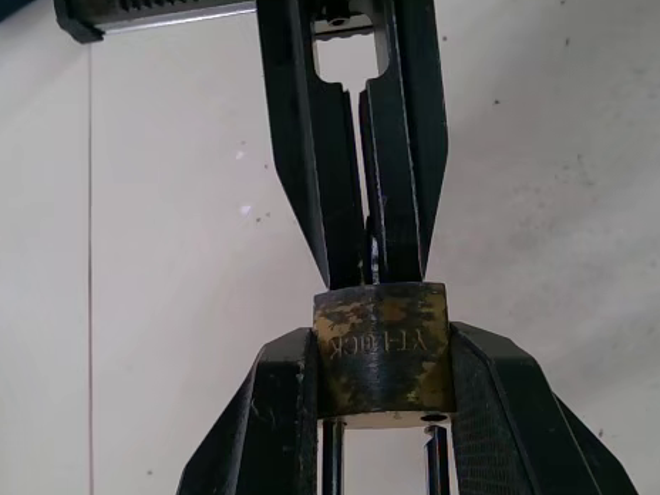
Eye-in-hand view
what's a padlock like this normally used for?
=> securing doors, gates or lockers
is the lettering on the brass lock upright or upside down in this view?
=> upside down
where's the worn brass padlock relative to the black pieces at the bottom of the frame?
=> The brass padlock is between the two black pieces.
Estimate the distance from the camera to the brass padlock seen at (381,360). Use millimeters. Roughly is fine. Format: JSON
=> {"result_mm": 87}
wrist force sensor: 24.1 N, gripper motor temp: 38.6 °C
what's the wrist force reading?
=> The wrist force sensor reads 24.1 N.
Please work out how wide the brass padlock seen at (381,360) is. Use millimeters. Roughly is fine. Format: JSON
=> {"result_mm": 21}
